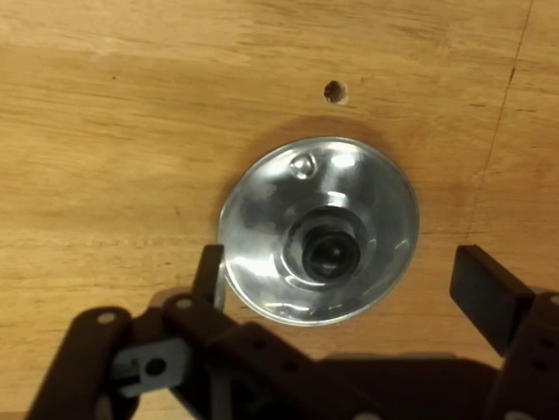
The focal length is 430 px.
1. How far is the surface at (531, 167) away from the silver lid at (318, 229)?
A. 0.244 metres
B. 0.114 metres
B. 0.114 metres
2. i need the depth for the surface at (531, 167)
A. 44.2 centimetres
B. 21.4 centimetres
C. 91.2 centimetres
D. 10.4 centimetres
B. 21.4 centimetres
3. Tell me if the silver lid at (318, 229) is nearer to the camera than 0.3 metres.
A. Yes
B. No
A. Yes
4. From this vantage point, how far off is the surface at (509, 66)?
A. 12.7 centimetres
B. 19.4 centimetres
B. 19.4 centimetres
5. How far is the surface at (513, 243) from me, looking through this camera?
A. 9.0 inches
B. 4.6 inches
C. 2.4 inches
A. 9.0 inches
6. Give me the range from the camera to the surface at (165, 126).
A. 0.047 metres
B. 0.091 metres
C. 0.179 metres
C. 0.179 metres
